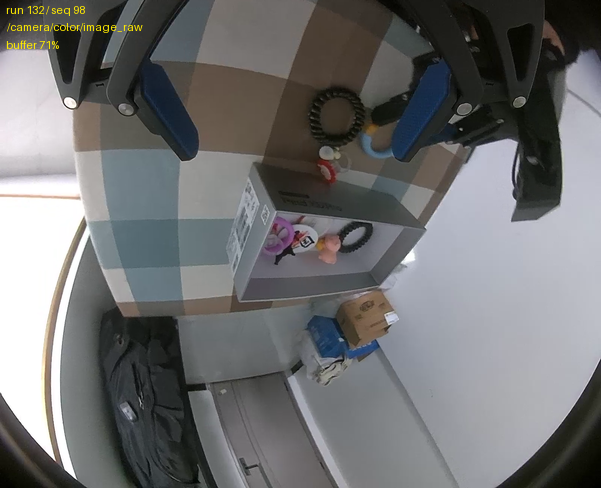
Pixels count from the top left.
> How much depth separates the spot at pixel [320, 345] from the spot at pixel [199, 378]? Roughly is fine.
~37 centimetres
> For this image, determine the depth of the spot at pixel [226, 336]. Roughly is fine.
~125 centimetres
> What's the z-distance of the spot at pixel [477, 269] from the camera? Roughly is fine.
~78 centimetres
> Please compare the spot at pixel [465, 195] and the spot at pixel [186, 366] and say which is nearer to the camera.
the spot at pixel [465, 195]
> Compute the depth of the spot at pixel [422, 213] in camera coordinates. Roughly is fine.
~32 centimetres
